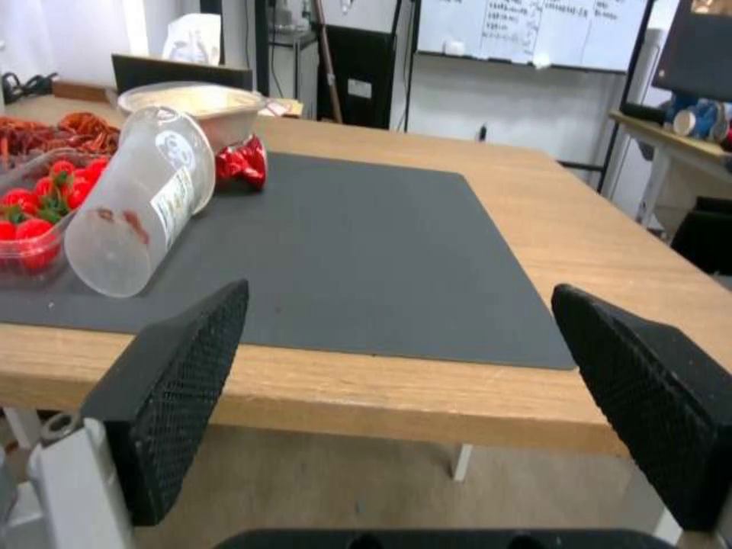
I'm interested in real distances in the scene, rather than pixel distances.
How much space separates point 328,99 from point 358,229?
8.242 ft

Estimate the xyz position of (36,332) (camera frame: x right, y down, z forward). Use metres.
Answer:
(-0.217, 0.027, 0.240)

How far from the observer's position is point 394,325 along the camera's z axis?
0.29 meters

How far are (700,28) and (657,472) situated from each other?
1.41 meters

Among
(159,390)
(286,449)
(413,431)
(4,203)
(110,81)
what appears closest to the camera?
(159,390)

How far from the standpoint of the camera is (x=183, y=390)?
7.8 centimetres

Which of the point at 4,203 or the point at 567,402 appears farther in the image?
the point at 4,203

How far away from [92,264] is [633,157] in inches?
129.05

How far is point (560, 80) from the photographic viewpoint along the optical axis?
9.008 ft

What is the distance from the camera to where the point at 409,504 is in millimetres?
1016

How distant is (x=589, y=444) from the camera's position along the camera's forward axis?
23.6 cm

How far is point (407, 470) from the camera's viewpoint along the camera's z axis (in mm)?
1095

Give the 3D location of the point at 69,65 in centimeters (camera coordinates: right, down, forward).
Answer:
(-60.1, -31.9, 73.5)

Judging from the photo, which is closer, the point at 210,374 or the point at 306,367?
the point at 210,374

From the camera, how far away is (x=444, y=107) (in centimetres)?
279.5

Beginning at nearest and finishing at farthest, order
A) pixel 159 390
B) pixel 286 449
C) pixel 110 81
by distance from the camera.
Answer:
pixel 159 390, pixel 110 81, pixel 286 449

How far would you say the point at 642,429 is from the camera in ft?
0.28

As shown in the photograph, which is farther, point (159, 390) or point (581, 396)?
point (581, 396)

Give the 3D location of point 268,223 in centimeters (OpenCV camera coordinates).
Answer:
(-10.6, -4.2, 39.3)

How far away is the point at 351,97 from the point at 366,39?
0.31m

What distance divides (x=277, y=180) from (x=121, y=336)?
0.28 metres

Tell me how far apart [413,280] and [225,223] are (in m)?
0.20

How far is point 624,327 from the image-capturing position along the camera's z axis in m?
0.09
